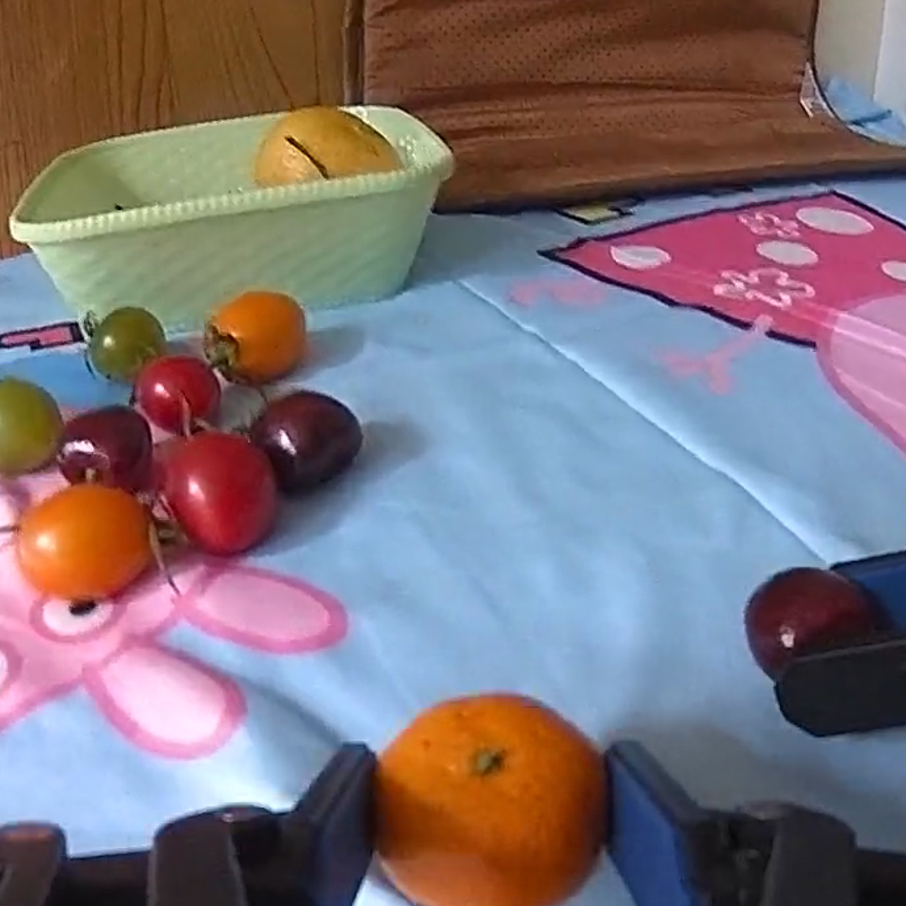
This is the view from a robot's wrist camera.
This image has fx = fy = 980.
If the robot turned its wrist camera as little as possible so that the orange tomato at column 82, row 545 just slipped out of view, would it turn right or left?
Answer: right
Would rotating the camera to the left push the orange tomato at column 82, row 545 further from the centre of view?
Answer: no
